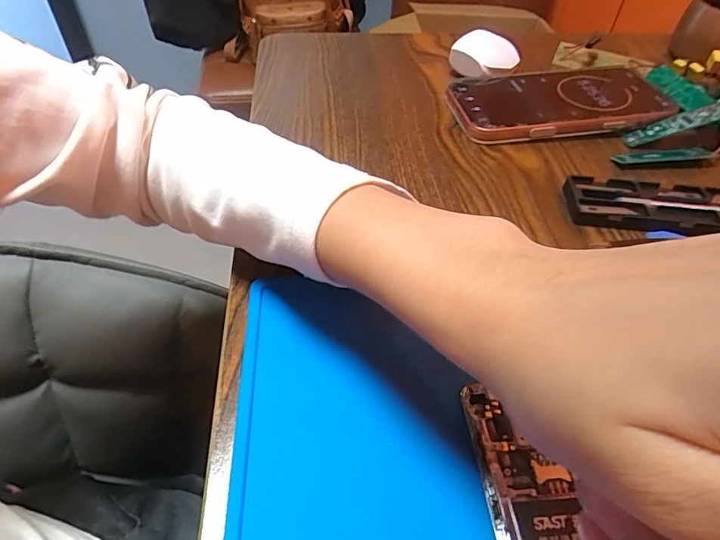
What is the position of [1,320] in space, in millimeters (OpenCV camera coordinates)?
(-293, 41, 386)

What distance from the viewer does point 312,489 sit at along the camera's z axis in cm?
17.6

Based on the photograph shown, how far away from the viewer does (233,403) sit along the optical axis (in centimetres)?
20.2

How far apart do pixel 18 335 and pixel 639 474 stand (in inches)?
17.84

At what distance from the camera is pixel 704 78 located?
1.390 feet

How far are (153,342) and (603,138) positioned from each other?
406mm

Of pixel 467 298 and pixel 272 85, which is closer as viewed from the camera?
pixel 467 298

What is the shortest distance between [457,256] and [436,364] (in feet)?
0.279

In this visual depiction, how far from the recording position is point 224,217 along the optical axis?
217mm

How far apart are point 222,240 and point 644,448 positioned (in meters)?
0.197

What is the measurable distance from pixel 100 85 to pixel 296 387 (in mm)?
175

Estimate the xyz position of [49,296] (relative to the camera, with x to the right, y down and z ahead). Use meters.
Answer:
(-0.263, 0.022, 0.399)

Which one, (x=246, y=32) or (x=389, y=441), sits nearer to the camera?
(x=389, y=441)

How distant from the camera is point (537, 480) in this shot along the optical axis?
17.5 cm

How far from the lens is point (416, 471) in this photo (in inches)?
7.14

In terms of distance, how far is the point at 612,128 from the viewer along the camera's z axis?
356 millimetres

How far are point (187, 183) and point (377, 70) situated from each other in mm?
261

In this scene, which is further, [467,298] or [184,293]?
[184,293]

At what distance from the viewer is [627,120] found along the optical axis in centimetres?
35.2

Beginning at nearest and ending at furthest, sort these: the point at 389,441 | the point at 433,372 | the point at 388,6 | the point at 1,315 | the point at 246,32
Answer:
the point at 389,441
the point at 433,372
the point at 1,315
the point at 246,32
the point at 388,6

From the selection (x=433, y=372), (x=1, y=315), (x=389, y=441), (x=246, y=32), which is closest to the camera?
(x=389, y=441)

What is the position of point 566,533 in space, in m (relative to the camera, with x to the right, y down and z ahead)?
(0.073, 0.093, 0.166)

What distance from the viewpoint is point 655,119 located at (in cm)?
35.5
